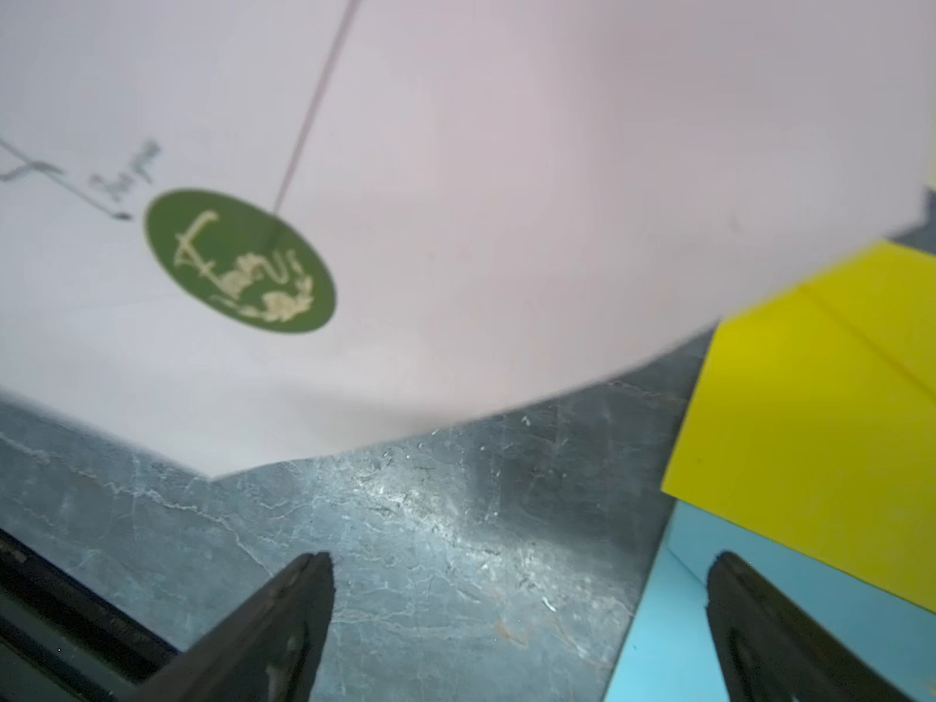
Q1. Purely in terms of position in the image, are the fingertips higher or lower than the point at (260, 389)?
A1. lower

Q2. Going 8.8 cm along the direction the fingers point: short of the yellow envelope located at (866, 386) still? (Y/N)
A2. N

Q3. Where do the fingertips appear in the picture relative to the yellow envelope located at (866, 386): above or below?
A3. below

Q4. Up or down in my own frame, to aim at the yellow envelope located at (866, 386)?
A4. up

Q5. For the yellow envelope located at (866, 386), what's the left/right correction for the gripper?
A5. right 12.6 cm

